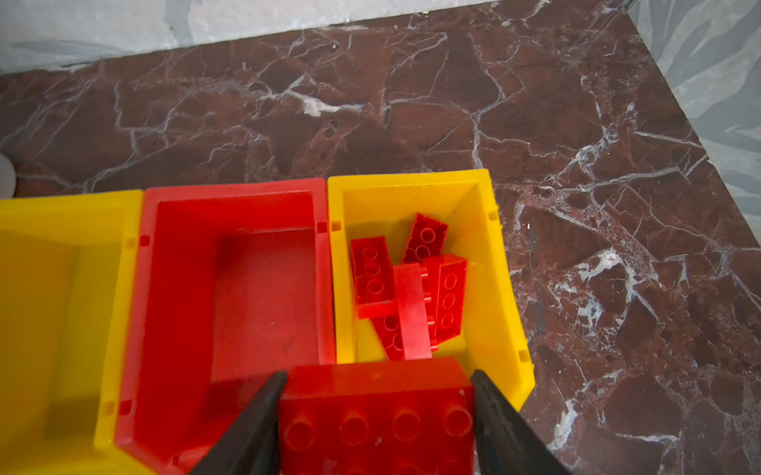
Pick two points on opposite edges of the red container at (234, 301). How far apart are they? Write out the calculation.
Real size ~ 12.1 cm
Edges: (129, 332), (333, 322)
Size in the image = sqrt((333 - 129)**2 + (332 - 322)**2) = 204 px
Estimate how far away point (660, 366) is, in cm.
25.0
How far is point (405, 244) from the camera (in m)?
0.26
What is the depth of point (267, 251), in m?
0.25
